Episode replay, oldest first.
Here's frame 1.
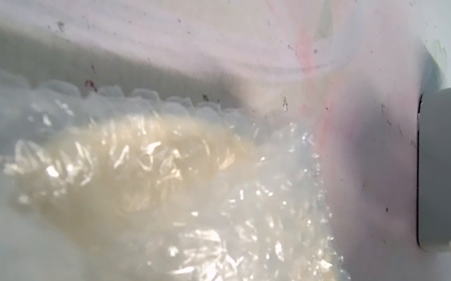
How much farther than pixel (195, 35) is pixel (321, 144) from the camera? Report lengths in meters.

Approximately 0.046 m.

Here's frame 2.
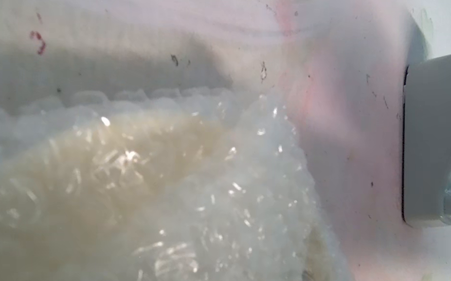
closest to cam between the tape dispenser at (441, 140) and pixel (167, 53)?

Pixel (167, 53), I think.

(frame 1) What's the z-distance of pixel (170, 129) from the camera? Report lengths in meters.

Pixel (170, 129) sits about 0.099 m away.

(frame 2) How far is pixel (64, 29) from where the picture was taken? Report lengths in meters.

Depth: 0.088 m.

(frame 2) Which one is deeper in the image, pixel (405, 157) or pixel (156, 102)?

Pixel (405, 157) is the farther one.

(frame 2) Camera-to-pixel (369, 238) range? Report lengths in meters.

Roughly 0.201 m from the viewpoint.

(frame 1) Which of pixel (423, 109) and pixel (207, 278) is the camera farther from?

Farther: pixel (423, 109)

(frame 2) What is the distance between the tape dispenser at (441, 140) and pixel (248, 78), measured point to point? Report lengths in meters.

That's roughly 0.174 m.

